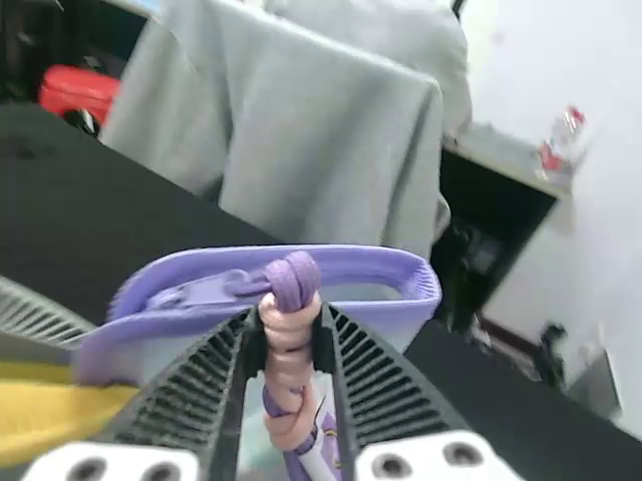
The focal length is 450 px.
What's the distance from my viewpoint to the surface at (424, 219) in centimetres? Roughly 68cm.
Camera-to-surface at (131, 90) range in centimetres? It's about 70cm away.
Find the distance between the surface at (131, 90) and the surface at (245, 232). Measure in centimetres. It comes to 34cm.
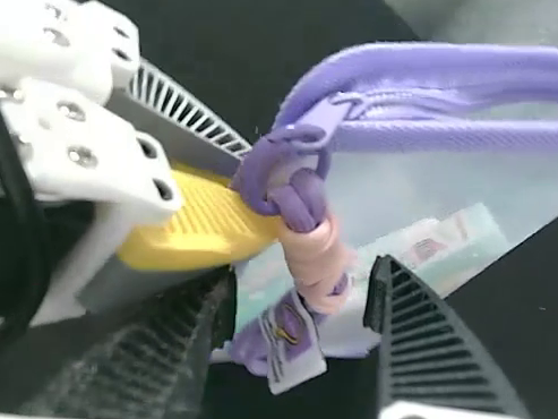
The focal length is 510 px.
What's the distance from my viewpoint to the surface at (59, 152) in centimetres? Roughly 8cm.
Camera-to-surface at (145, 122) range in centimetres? It's about 12cm away.
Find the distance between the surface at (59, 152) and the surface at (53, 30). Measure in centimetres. It comes to 3cm.
